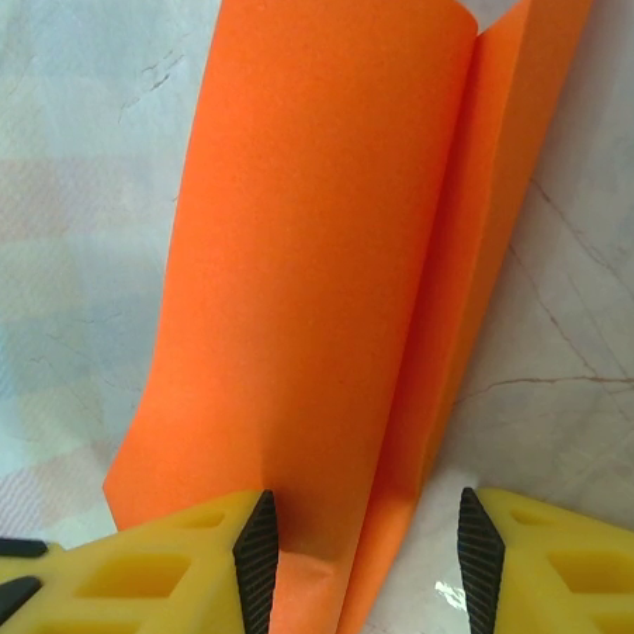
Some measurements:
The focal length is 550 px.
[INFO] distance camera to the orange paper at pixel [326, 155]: 0.07 meters
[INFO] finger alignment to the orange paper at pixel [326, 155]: 0.01 meters left / 0.06 meters up
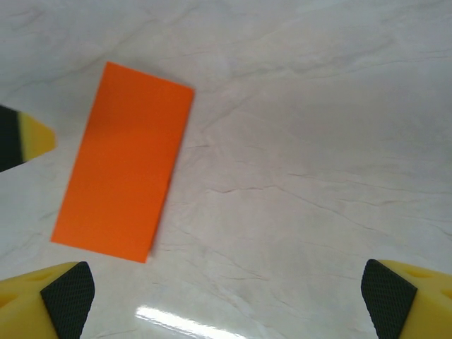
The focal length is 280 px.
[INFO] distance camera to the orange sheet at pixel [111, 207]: 0.28 meters
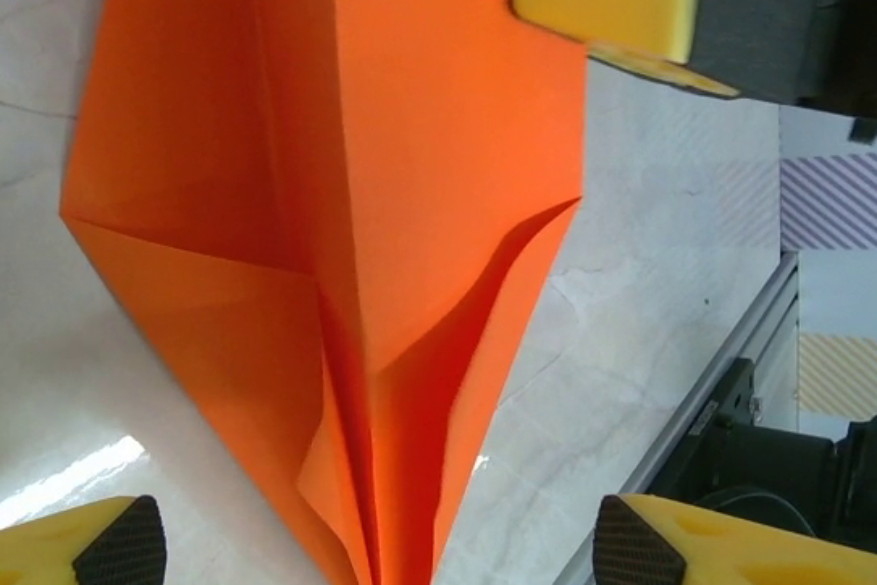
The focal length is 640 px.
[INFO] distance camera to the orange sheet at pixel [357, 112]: 0.11 meters
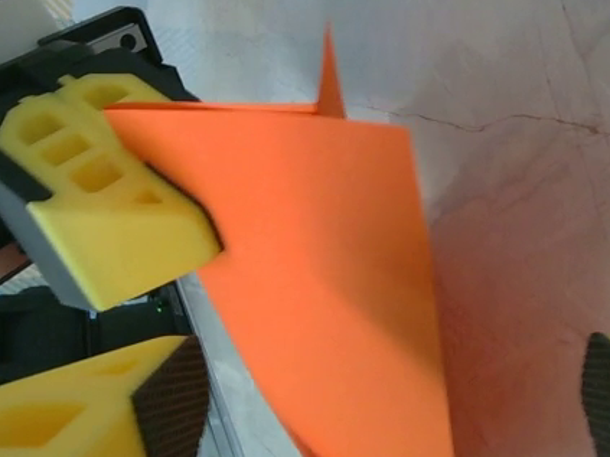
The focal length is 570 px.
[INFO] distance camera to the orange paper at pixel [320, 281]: 0.12 meters
